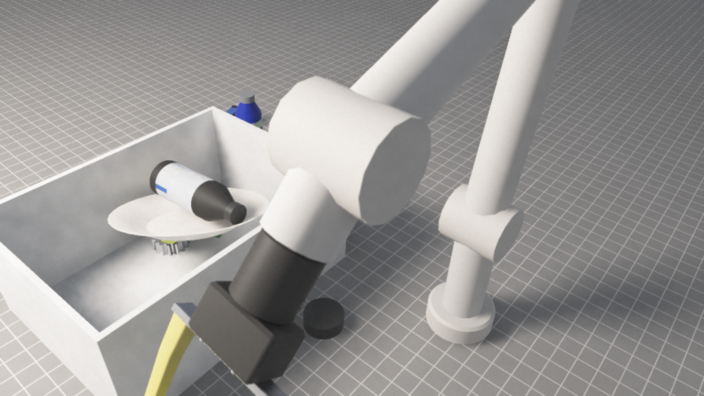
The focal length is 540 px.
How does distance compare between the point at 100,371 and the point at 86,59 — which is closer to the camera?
the point at 100,371

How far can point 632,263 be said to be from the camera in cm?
90.0

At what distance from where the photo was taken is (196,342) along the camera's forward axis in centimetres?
66.0

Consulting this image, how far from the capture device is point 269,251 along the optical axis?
1.112ft

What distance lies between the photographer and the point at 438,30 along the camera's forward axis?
1.215 feet

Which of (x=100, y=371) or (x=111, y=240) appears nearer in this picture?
(x=100, y=371)

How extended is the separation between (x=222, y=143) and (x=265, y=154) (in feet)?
0.367

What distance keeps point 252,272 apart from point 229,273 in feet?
1.082

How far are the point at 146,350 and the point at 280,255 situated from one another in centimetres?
34.1

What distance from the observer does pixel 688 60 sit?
64.19 inches

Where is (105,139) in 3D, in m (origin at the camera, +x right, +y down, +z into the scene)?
(-0.527, -0.125, 1.151)

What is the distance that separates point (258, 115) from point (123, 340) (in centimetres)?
60.2

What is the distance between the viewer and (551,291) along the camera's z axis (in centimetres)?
84.3

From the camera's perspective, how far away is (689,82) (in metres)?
1.500

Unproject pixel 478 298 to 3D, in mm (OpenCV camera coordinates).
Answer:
(170, 135, 727)

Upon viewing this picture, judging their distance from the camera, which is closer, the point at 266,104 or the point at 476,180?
the point at 476,180

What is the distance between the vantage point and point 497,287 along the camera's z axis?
0.846 meters
